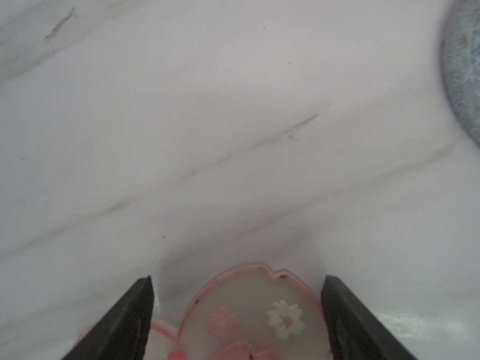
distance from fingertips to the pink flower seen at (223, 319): 1.5 centimetres
